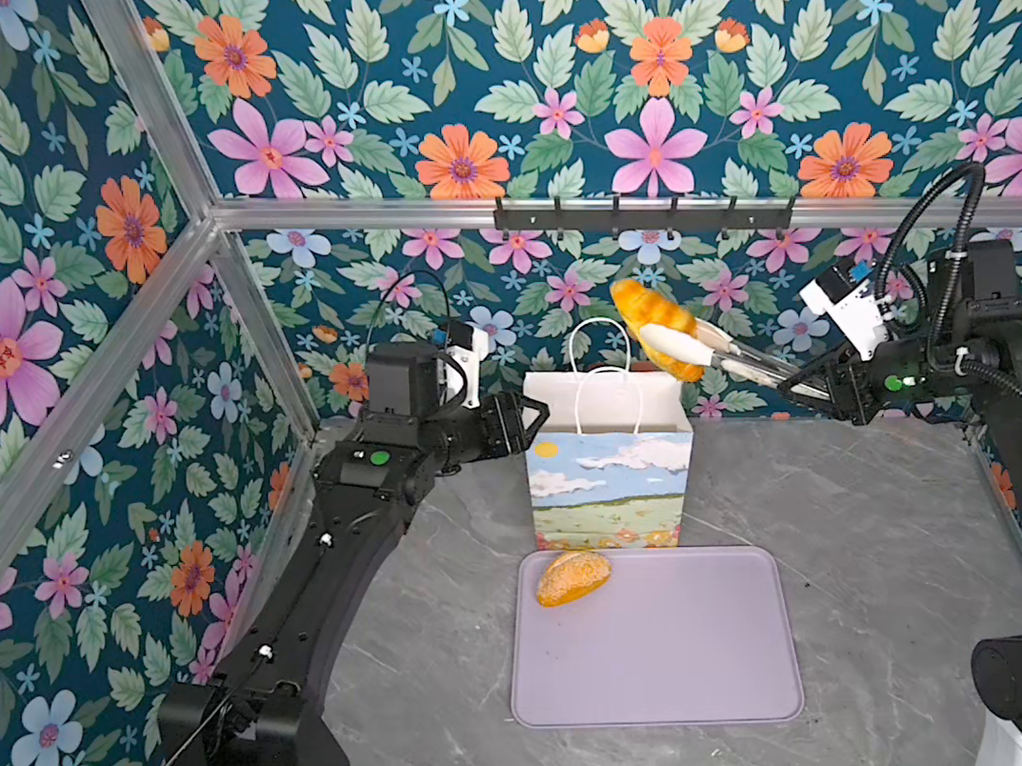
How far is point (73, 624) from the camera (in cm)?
75.4
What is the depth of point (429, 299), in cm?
107.6
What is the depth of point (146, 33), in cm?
79.4
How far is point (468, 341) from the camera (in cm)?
72.6
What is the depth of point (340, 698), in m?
0.925
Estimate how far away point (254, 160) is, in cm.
90.9
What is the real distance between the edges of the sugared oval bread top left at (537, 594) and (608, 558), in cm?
11.4
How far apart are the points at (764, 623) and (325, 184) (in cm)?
86.1
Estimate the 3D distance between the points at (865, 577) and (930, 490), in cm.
22.1
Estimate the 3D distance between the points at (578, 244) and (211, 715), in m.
0.790
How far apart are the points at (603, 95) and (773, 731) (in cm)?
81.6
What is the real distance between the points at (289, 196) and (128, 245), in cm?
21.0
